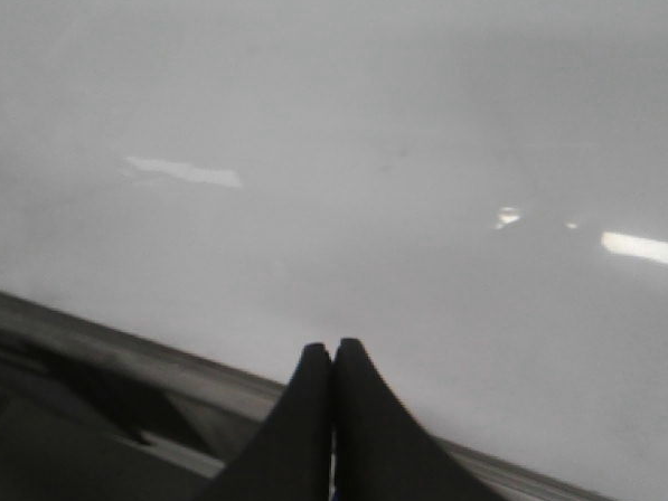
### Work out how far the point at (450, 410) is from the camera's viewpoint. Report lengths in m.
0.218 meters

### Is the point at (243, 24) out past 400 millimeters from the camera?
no

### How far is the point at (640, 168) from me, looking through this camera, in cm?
18.4 centimeters

